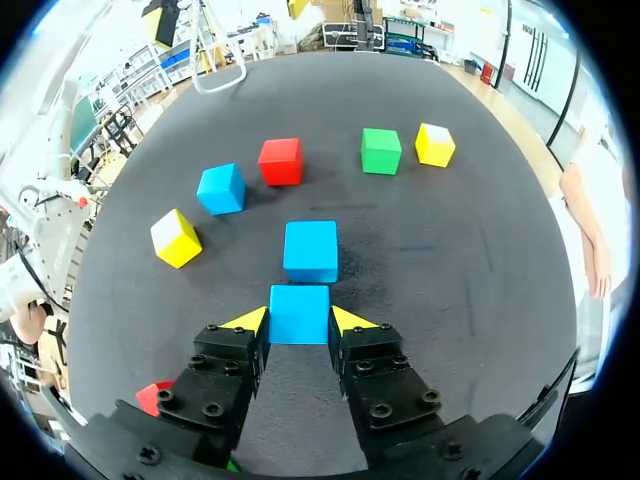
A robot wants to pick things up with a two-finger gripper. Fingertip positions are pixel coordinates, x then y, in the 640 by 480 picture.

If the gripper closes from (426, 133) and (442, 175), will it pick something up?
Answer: Yes

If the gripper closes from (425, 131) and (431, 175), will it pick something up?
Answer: Yes

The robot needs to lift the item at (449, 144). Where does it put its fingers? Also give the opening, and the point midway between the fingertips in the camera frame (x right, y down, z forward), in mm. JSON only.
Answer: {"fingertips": [[408, 147], [453, 155]], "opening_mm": 52, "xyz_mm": [126, -81, 173]}

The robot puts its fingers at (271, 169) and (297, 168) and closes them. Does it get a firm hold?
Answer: No

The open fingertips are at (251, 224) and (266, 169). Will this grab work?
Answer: No

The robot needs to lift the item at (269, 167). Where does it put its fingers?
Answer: [[256, 171], [314, 166]]

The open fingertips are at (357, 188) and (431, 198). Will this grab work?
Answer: No

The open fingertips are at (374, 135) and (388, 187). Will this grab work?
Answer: Yes

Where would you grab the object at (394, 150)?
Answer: [[350, 155], [406, 160]]

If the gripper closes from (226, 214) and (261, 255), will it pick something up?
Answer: No

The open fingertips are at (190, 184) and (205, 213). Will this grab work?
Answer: No

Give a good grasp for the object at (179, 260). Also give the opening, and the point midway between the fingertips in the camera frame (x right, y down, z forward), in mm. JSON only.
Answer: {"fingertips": [[161, 259], [205, 226]], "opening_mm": 52, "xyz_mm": [-105, 9, 156]}

